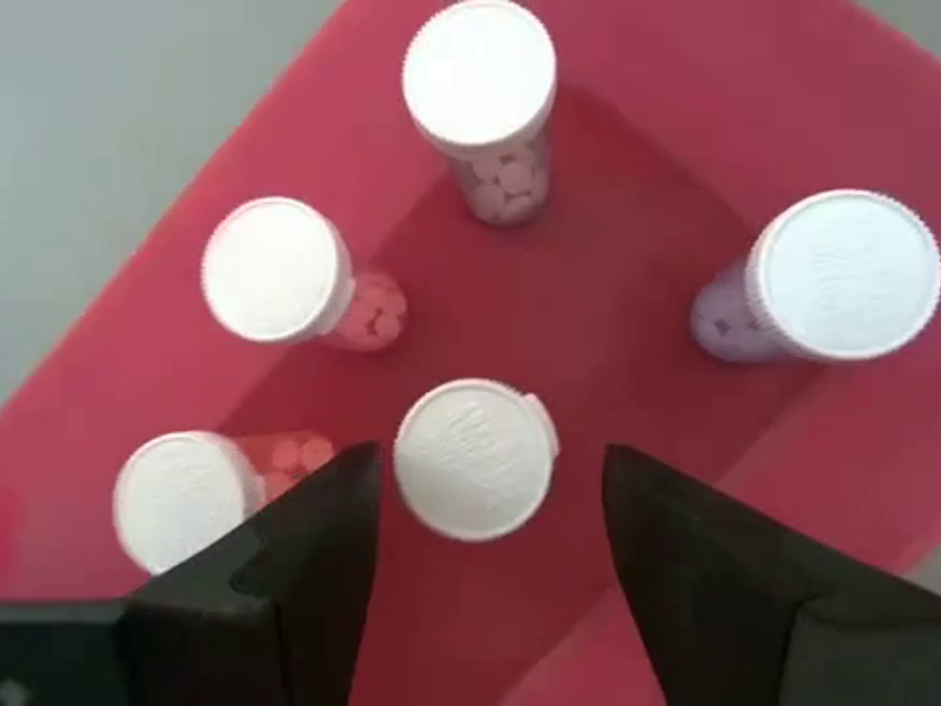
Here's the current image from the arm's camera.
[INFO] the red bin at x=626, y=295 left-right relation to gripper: right
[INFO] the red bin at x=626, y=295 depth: 163 mm
